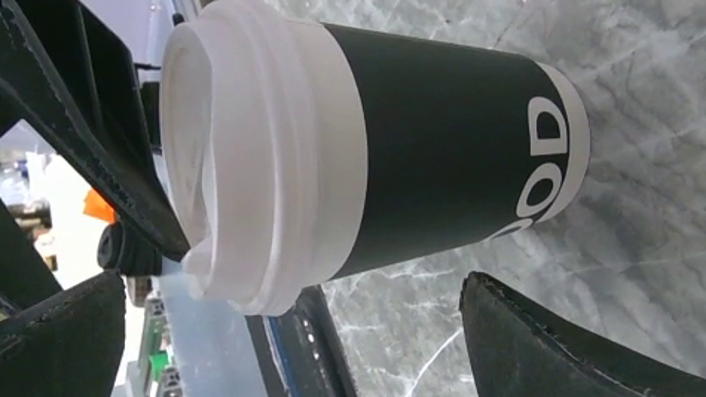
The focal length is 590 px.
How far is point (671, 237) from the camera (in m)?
0.171
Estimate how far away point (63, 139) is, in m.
0.145
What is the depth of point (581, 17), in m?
0.192
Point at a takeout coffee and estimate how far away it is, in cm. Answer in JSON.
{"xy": [424, 155], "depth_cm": 15.1}
